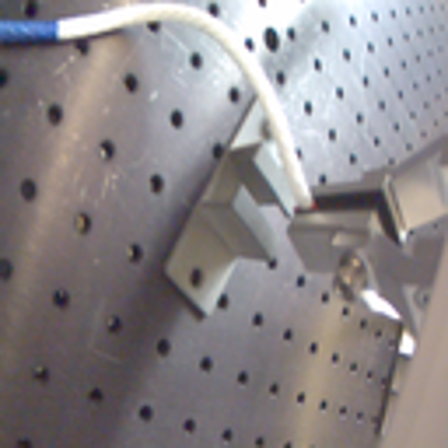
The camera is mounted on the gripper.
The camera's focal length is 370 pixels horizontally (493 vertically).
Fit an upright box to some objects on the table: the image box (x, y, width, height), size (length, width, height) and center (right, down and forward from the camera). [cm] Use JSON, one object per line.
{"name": "gray metal bracket", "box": [164, 144, 130, 171], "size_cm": [7.0, 3.0, 2.9], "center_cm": [0.7, -0.3, 16.5]}

